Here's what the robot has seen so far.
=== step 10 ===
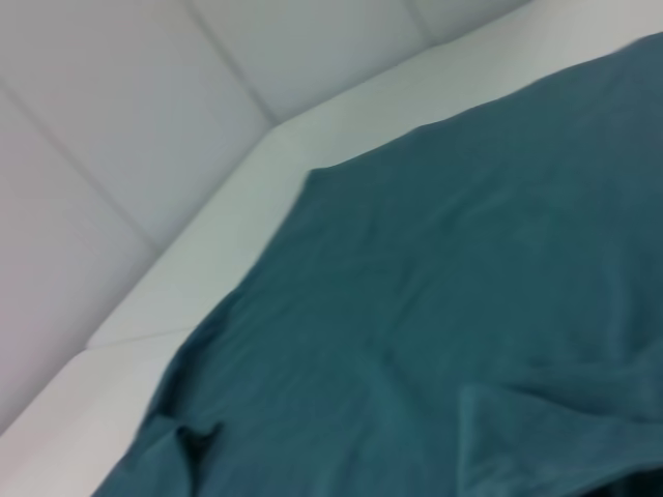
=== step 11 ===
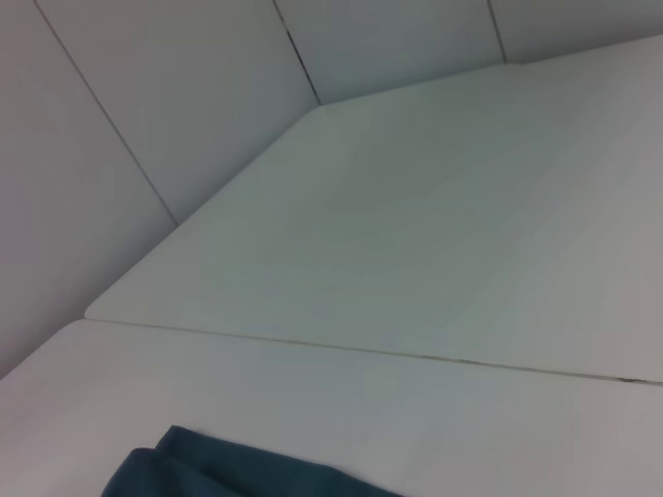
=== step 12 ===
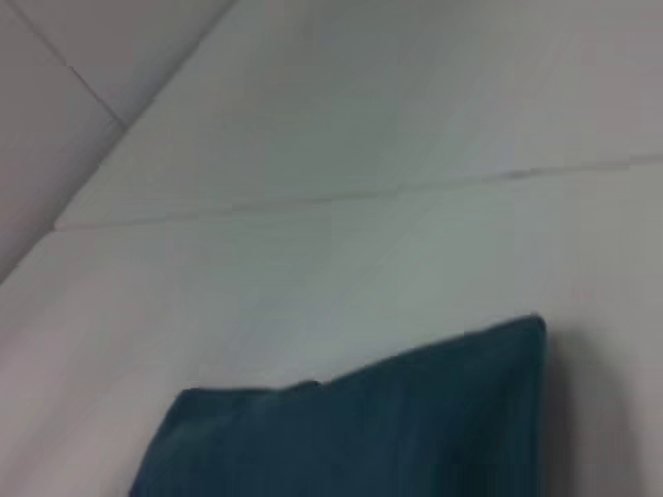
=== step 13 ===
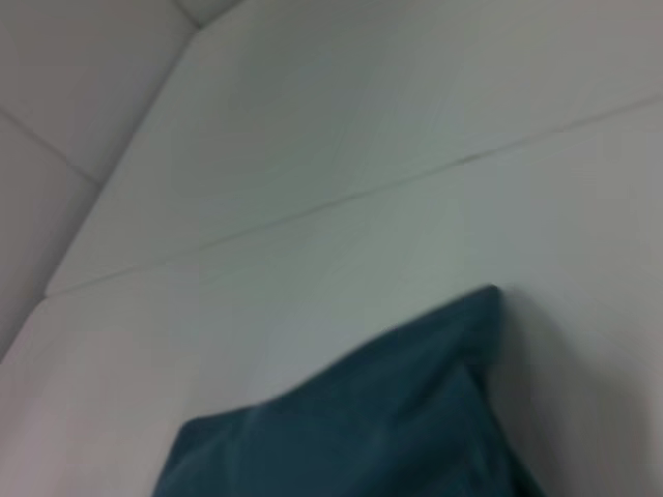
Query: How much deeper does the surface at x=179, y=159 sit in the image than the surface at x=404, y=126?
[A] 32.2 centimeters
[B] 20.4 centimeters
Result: [A]
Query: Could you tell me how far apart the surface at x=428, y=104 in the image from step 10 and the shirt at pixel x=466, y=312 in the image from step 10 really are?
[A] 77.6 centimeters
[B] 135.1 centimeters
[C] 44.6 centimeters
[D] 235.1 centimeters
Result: [C]
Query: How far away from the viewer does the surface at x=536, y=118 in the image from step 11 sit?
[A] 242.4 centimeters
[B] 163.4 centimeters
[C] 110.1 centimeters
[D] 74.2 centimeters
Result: [D]
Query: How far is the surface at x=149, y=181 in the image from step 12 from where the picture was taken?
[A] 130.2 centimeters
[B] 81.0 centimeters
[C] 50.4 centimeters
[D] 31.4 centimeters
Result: [B]
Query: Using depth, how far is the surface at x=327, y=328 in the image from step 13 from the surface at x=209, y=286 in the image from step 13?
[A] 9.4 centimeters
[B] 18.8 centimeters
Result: [B]
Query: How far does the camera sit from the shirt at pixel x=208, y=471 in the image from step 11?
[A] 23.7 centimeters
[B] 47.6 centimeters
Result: [B]
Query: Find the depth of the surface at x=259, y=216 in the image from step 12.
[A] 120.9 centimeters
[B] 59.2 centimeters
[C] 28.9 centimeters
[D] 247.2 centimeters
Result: [B]
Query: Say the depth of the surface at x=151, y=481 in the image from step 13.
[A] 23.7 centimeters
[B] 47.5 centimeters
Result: [B]
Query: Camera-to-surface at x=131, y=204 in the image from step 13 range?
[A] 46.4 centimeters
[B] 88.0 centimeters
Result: [B]
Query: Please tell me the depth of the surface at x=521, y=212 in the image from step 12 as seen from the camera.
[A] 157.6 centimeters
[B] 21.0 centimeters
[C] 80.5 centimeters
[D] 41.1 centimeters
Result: [D]
